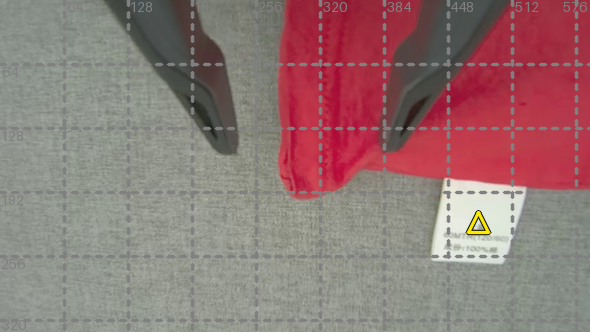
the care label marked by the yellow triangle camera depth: 121mm
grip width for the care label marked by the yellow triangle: 27mm
